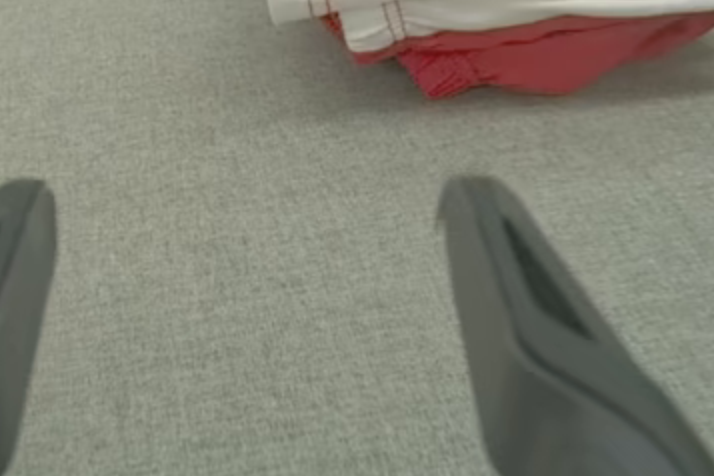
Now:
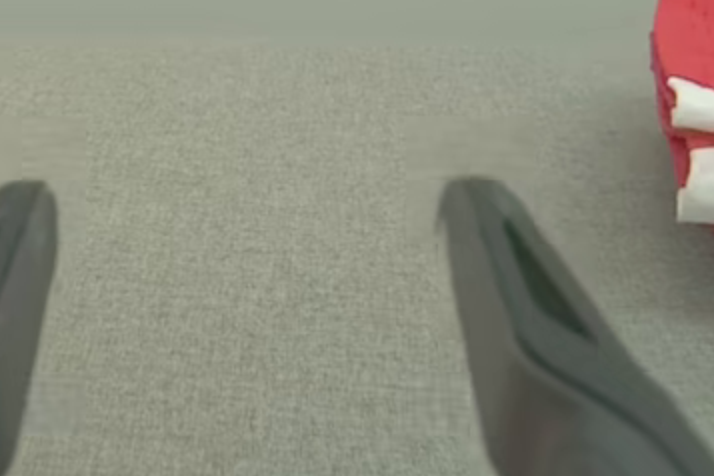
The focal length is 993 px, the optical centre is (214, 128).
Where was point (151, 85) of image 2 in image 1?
out of view
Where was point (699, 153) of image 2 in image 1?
out of view
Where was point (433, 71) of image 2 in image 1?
out of view
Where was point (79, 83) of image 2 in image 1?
out of view
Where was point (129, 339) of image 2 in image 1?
out of view
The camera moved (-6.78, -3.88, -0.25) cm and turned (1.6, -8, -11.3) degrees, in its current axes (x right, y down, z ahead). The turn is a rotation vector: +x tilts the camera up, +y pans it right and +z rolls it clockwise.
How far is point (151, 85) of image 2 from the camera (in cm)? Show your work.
Match in image 1: out of view, so can't triangulate
Estimated depth ≈ 42.3 cm
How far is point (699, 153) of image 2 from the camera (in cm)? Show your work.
Match in image 1: out of view, so can't triangulate
Estimated depth ≈ 26.6 cm
